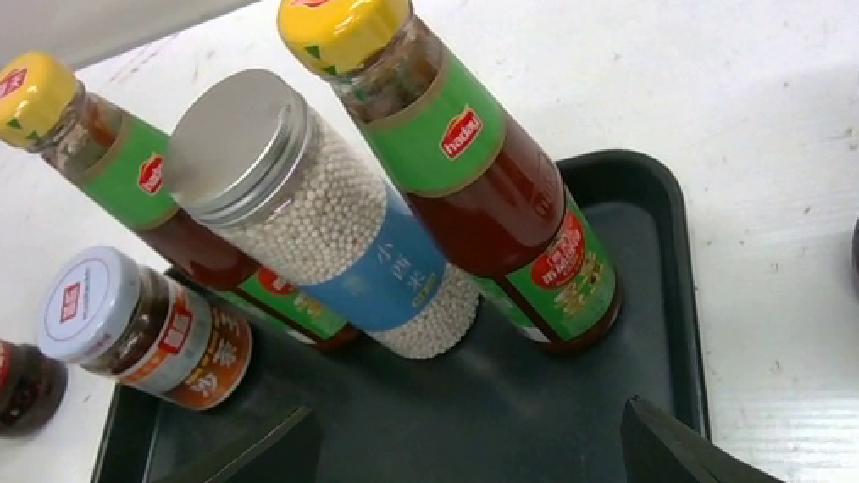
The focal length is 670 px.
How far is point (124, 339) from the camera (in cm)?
32.4
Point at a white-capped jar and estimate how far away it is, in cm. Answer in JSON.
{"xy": [256, 166], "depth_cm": 21.6}
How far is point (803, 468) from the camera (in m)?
0.250
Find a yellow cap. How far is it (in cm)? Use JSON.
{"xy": [343, 12], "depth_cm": 15.6}
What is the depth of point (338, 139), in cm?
24.7
